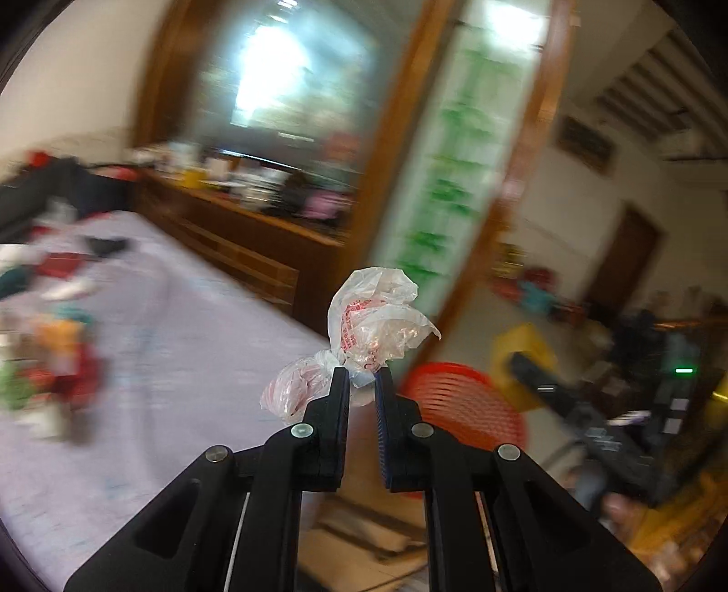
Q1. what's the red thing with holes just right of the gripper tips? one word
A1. basket

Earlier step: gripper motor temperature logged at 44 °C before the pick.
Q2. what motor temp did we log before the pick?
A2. 44 °C

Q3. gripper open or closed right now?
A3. mostly closed, pinching something

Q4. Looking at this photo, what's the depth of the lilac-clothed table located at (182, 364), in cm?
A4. Looks like 31.7 centimetres.

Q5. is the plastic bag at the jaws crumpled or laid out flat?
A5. The plastic bag is crumpled.

